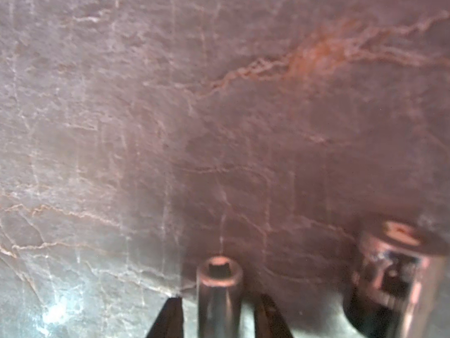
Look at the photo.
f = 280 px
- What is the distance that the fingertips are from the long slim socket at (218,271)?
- 1.8 centimeters
